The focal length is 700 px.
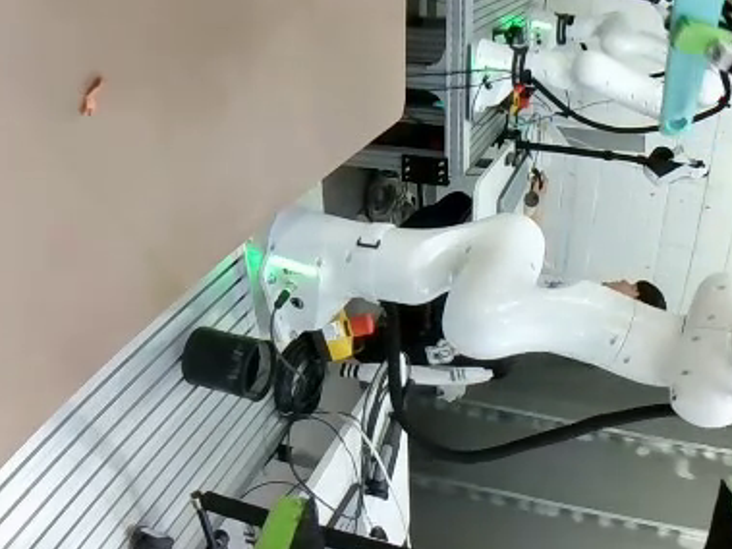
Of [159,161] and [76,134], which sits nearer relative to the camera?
[76,134]

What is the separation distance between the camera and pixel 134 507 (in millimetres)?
808

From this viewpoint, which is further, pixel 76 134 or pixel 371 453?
pixel 371 453

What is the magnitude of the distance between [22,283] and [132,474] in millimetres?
416

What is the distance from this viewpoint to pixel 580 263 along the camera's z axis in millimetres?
3723

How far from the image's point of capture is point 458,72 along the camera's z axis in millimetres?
1890

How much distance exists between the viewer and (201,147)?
0.650 meters

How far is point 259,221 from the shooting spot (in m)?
0.782

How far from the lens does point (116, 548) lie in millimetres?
771

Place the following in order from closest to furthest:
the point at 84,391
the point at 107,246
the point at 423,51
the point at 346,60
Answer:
the point at 107,246, the point at 84,391, the point at 346,60, the point at 423,51

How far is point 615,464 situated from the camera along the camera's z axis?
3235 millimetres

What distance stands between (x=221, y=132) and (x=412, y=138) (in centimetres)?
147.0

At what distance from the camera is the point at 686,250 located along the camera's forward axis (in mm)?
3390

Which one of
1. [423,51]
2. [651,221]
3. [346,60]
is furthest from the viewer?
[651,221]

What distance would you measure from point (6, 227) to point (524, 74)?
1.889m

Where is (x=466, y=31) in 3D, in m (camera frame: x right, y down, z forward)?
(0.265, -0.680, 1.855)

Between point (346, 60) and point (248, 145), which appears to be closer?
point (248, 145)

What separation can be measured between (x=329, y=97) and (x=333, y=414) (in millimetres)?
668

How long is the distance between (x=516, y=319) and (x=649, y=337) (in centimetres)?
17.5

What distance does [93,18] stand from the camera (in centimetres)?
47.7

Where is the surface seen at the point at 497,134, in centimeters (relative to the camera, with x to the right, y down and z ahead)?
(42.1, -46.3, 222.1)

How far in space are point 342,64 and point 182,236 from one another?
37.0cm

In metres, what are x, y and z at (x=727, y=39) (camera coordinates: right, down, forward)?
(0.200, -0.138, 0.344)
